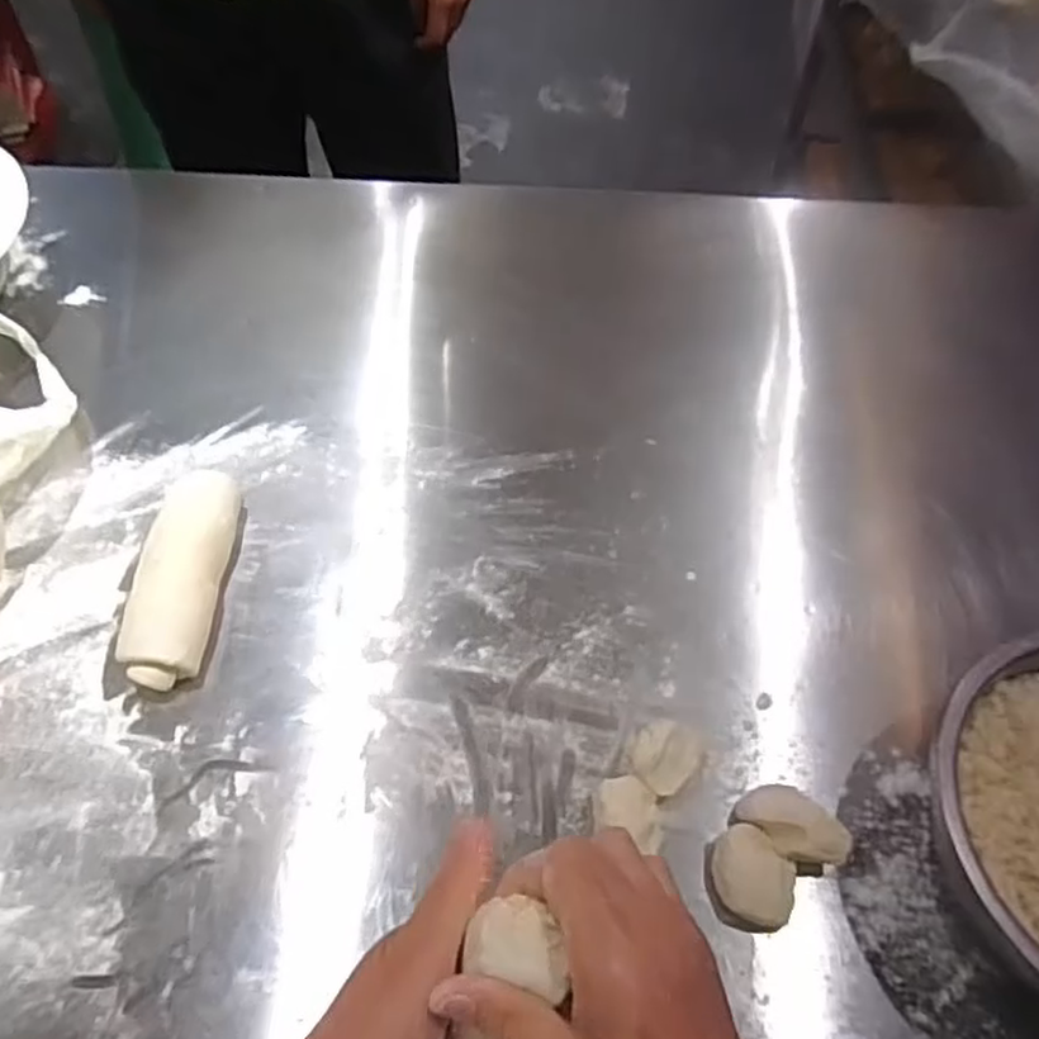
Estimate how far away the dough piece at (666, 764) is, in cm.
48.8
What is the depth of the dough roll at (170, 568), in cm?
53.6
